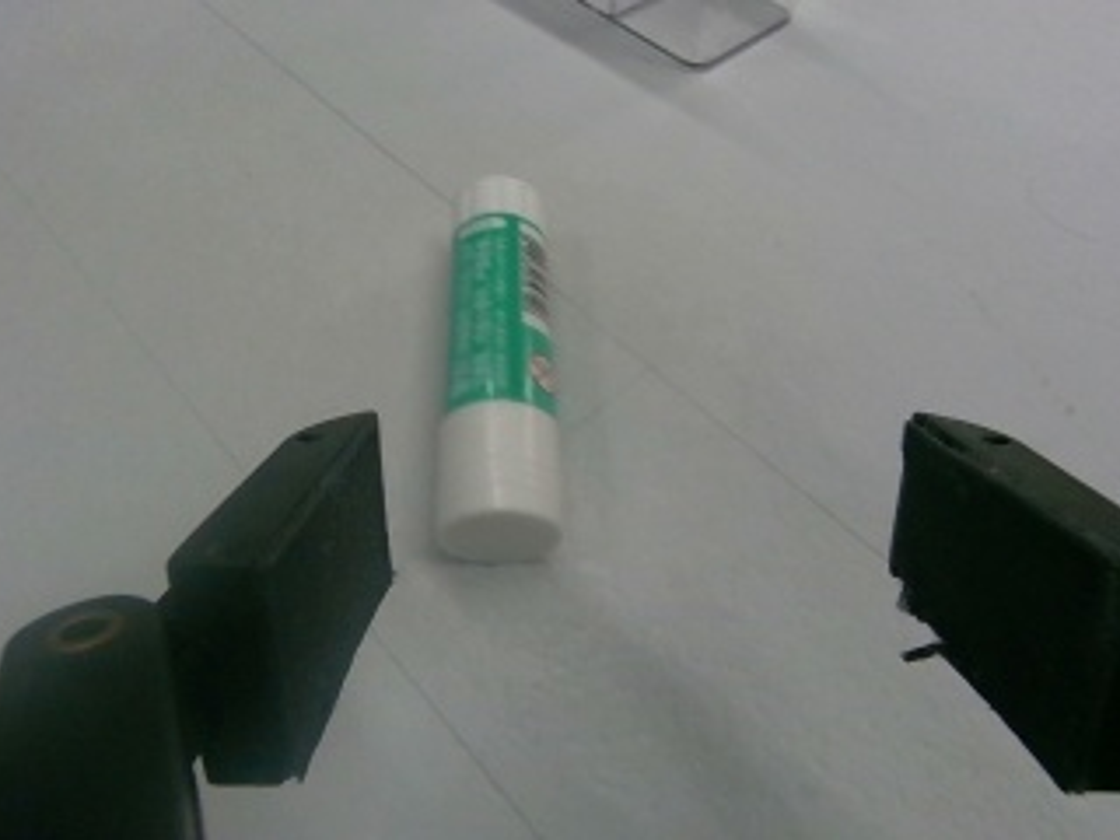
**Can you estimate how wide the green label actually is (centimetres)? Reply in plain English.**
2.2cm, roughly.

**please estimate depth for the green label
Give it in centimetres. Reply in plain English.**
I'd say 17.4cm.

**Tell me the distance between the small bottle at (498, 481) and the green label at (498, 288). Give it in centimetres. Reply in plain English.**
roughly 4.9cm

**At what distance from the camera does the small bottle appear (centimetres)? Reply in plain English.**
I'd estimate 14.8cm.

